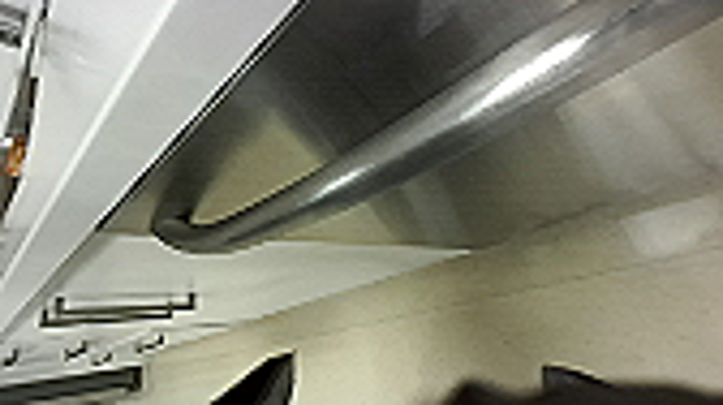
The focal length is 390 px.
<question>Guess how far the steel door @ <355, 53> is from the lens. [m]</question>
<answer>About 0.20 m</answer>
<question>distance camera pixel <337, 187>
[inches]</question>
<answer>About 8 in</answer>
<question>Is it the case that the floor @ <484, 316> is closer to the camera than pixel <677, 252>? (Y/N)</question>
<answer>N</answer>
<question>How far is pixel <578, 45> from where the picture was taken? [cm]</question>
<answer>About 14 cm</answer>
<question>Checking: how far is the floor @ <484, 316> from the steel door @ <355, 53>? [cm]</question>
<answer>About 86 cm</answer>
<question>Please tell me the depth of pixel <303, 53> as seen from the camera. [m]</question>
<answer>About 0.18 m</answer>
